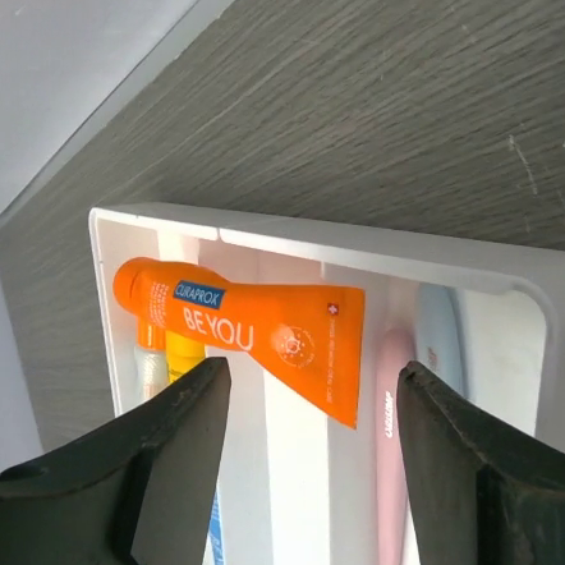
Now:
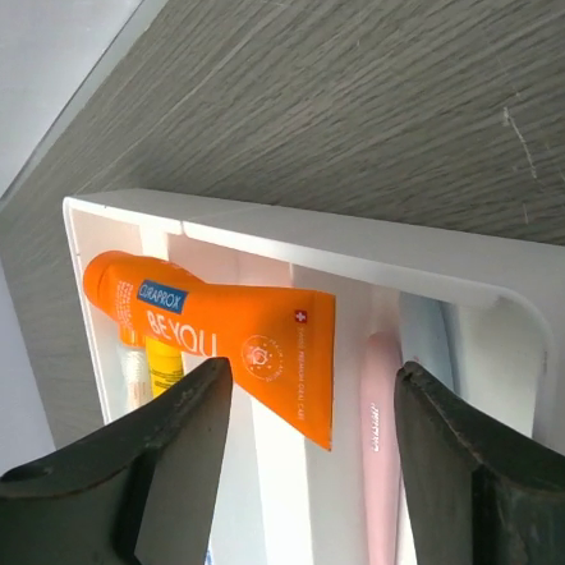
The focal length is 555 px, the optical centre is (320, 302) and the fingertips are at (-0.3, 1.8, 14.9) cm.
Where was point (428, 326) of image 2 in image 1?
[442, 318]
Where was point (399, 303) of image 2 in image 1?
[415, 300]
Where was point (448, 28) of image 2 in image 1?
[462, 68]
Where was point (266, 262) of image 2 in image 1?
[293, 264]
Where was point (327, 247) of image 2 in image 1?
[359, 248]
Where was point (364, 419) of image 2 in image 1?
[379, 408]
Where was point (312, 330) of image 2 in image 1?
[342, 321]
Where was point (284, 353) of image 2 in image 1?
[316, 342]
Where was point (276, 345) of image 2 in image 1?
[309, 335]
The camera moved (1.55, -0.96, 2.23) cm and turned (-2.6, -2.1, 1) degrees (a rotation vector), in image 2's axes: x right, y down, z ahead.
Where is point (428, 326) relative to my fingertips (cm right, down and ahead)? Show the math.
Same point in image 1: (442, 318)
Lens distortion: small
Corrected for the turn = (442, 318) rotated by (2.6, 2.1, -1) degrees = (464, 291)
Parallax in x = 464 − 428 = 36 px
Pixels from centre = 464 − 320 = 144 px
Depth = (focal length × move right − pixels from centre × move ahead) / parallax = (555 × 1.55 − 144 × 2.23) / 36 = (860.25 − 321.12) / 36 = 539.13 / 36 = 15.0 cm
Right of the camera = (x − centre x) × depth / focal length = (428 − 320) × 15.0 / 555 = 2.9 cm
Down from the camera = (y − centre y) × depth / focal length = (326 − 302) × 15.0 / 555 = 0.6 cm
From the fingertips = (right, down, depth) − fingertips = (2.9, 0.6, 15.0) − (-0.3, 1.8, 14.9) = (3.2, -1.2, 0.1) cm
Between the fingers? maybe
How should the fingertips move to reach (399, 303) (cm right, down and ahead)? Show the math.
Same point in image 1: (415, 300)
Lens distortion: small
Corrected for the turn = (415, 300) rotated by (2.6, 2.1, -1) degrees = (436, 273)
Parallax in x = 436 − 399 = 37 px
Pixels from centre = 436 − 320 = 116 px
Depth = (focal length × move right − pixels from centre × move ahead) / parallax = (555 × 1.55 − 116 × 2.23) / 37 = (860.25 − 258.68) / 37 = 601.57 / 37 = 16.3 cm
Right of the camera = (x − centre x) × depth / focal length = (399 − 320) × 16.3 / 555 = 2.3 cm
Down from the camera = (y − centre y) × depth / focal length = (303 − 302) × 16.3 / 555 = 0.0 cm
From the fingertips = (right, down, depth) − fingertips = (2.3, 0.0, 16.3) − (-0.3, 1.8, 14.9) = (2.6, -1.8, 1.4) cm
Between the fingers? no
